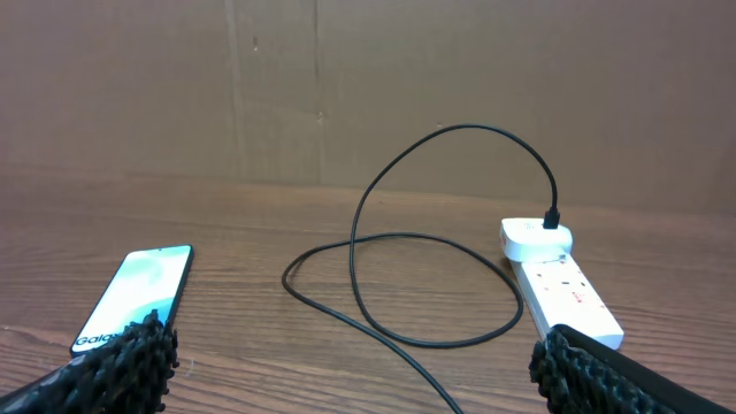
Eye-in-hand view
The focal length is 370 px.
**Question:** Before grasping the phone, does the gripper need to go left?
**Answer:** Yes

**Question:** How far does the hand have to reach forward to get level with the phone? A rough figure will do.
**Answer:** 24 centimetres

